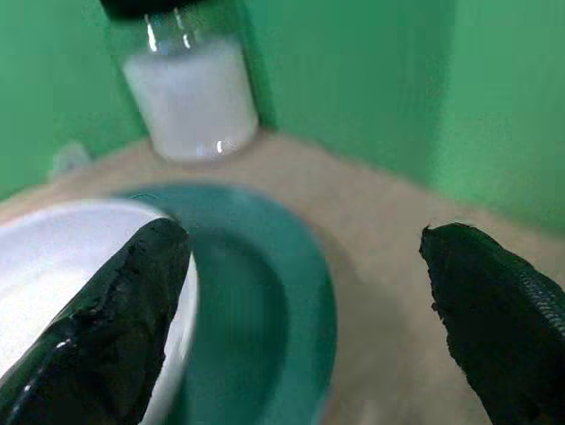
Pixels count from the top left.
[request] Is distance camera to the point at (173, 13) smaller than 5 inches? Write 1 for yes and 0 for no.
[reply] 0
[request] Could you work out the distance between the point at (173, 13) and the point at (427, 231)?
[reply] About 9.9 inches
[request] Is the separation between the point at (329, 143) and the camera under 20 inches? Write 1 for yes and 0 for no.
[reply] 1
